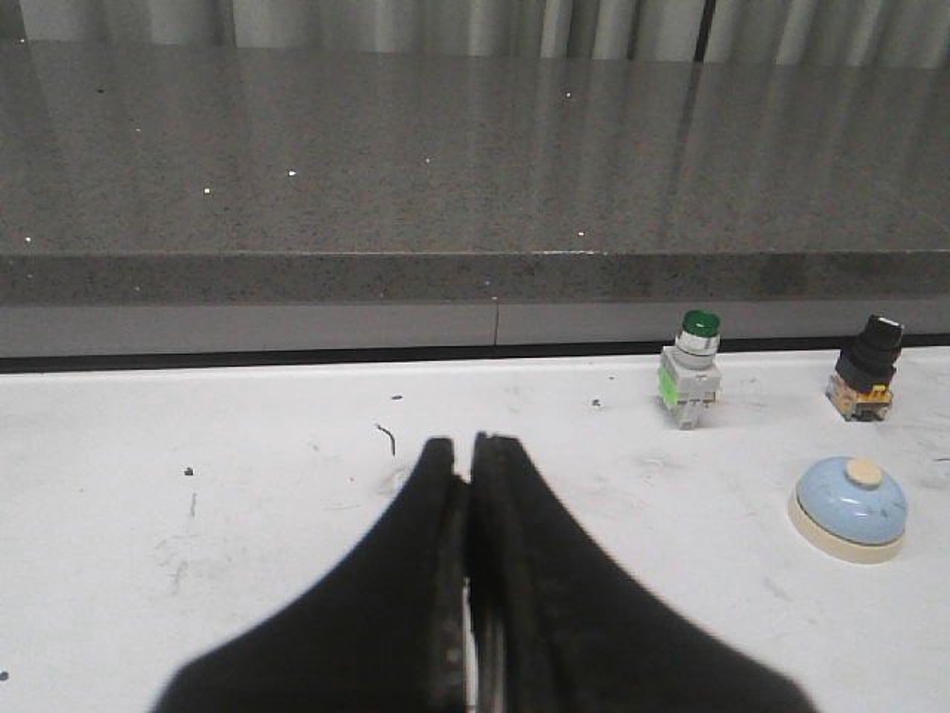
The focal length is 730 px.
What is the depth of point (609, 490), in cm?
45.8
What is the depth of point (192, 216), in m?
0.549
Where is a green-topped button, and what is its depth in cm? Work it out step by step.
Position in the image: (701, 323)
Endpoints: (683, 319), (719, 328)
Size in pixels = sqrt((719 - 683)^2 + (328 - 319)^2) = 37 px
True size ≈ 2.3 cm
Depth = focal length * true size / size in pixels = 730 * 2.3 / 37 = 45.4 cm
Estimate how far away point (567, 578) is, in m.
0.077
